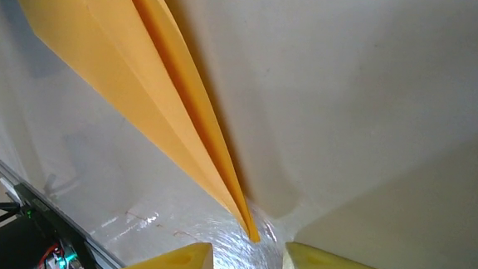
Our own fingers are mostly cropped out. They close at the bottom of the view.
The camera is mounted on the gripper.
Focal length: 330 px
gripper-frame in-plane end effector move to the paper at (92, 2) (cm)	left 5, up 7
